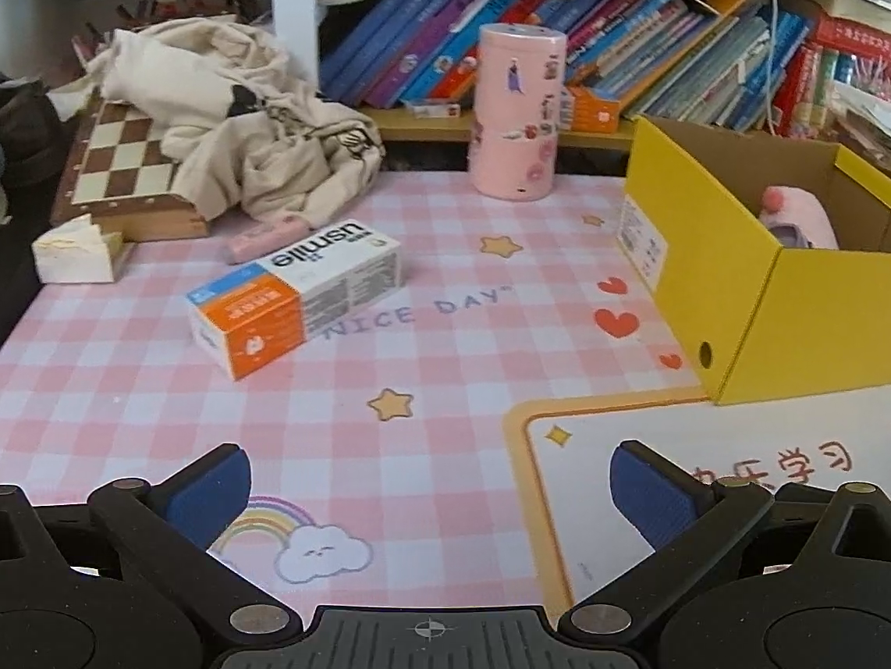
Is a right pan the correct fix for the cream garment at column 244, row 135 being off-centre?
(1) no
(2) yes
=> 1
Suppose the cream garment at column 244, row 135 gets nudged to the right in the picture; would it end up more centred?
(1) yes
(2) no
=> 1
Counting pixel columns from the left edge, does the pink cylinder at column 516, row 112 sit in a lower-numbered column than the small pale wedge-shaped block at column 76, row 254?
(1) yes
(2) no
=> 2
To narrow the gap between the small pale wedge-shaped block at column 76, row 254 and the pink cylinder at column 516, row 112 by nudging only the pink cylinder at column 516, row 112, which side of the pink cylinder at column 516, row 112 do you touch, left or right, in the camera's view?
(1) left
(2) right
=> 2
